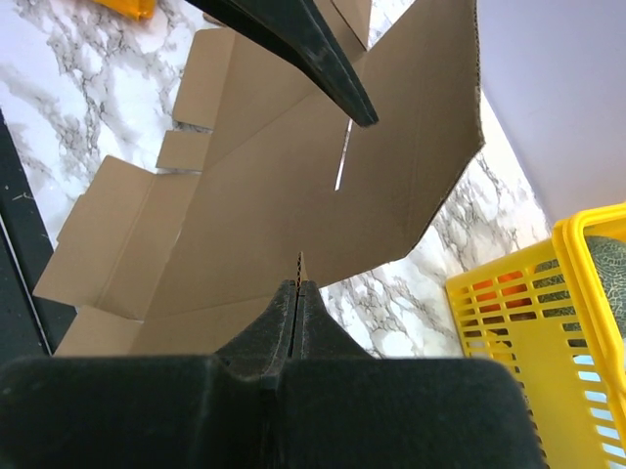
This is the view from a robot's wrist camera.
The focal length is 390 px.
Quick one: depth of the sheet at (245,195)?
About 0.314 m from the camera.
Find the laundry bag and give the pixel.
I can't see the laundry bag here.
